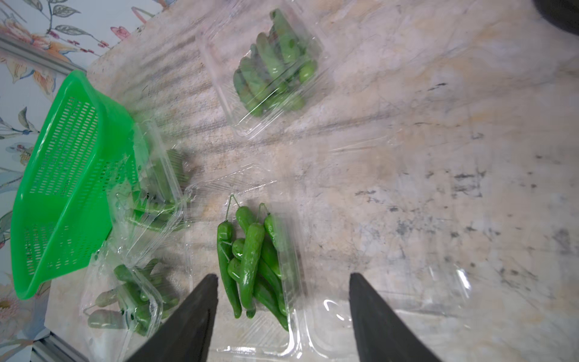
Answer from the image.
direction to move the green basket near (x=61, y=227) to reach the container near (x=228, y=34), left or right: right
Sliding the green basket near (x=61, y=227) over to the container near (x=228, y=34) would move it in the image in this vertical direction: up.
